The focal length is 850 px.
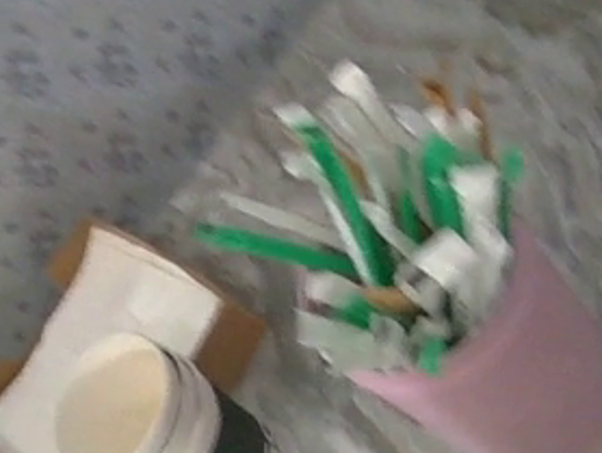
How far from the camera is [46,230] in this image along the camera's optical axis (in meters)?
0.76

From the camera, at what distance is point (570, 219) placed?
55.0cm

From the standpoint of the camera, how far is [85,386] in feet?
1.63

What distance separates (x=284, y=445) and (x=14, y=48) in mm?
383

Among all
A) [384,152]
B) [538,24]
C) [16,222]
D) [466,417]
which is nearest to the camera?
[384,152]

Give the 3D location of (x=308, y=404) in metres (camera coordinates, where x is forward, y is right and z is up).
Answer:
(0.583, 0.003, -0.120)

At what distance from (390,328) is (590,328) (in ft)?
0.56

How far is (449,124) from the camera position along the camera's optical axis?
0.35 metres

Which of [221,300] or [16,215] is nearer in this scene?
[221,300]

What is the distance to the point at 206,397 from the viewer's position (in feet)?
1.61

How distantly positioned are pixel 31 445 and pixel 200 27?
0.40m

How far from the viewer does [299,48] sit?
2.507 feet

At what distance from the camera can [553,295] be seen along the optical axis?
407 mm

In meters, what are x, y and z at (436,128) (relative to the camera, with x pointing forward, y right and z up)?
(0.350, 0.053, 0.039)

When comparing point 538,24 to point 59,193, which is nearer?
point 538,24

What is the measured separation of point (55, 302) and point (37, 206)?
0.352ft

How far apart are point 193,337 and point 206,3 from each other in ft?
1.06

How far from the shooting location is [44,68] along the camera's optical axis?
2.287 feet

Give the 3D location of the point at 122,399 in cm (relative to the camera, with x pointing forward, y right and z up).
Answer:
(47.8, -10.3, -10.0)

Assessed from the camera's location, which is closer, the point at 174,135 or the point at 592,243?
the point at 592,243

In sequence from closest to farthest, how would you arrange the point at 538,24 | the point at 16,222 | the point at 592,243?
the point at 592,243 → the point at 538,24 → the point at 16,222

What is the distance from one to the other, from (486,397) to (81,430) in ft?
0.75

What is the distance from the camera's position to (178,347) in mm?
625
